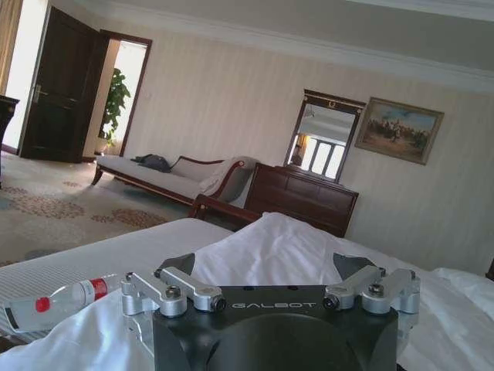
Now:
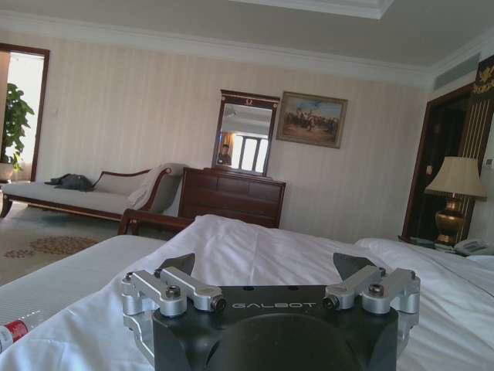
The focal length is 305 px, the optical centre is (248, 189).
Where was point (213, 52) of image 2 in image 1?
[302, 50]
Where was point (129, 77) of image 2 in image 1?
[217, 70]
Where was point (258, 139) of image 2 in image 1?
[333, 145]
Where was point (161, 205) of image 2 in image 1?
[229, 195]
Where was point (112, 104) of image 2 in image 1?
[198, 94]
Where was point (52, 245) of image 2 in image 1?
[128, 216]
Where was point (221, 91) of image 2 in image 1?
[305, 91]
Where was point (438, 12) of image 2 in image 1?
out of view
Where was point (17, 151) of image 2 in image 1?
[112, 128]
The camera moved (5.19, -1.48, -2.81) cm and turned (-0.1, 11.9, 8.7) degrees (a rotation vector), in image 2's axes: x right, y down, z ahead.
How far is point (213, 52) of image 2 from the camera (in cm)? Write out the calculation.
Same point in image 1: (302, 50)
Lens distortion: small
With the camera's turn undone = (302, 50) rotated by (0.1, -11.9, -8.7) degrees = (217, 49)
Shift in x = 217 − 213 = 4 px, too small to triangulate
Estimated depth ≈ 371.6 cm
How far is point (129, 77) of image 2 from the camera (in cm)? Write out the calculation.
Same point in image 1: (217, 70)
Lens distortion: small
With the camera's turn undone = (217, 70) rotated by (0.1, -11.9, -8.7) degrees = (132, 75)
Shift in x = 132 − 129 = 3 px, too small to triangulate
Estimated depth ≈ 377.3 cm
